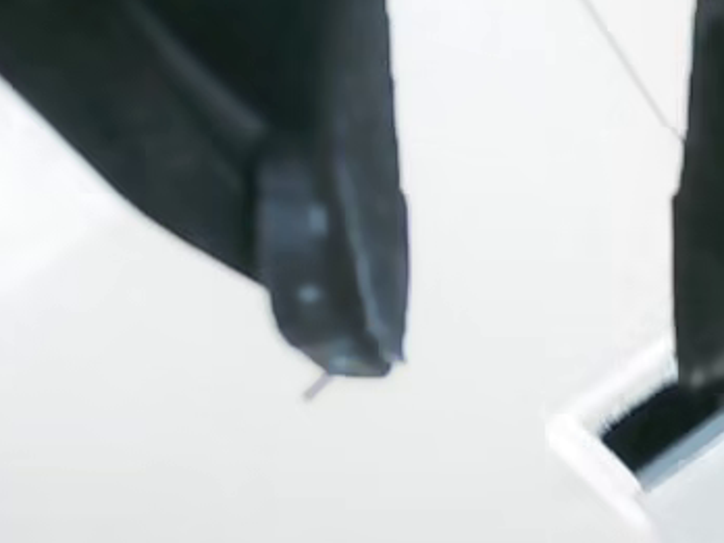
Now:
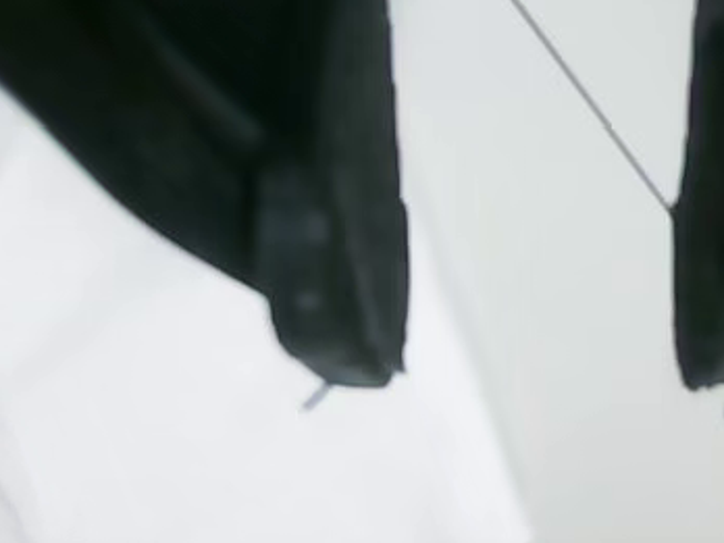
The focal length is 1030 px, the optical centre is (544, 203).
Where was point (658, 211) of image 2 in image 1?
out of view
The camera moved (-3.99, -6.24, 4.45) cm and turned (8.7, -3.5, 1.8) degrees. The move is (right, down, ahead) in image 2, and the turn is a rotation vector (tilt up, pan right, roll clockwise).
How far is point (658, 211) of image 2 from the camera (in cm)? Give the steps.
Match in image 1: out of view, so can't triangulate
Depth ≈ 28.0 cm
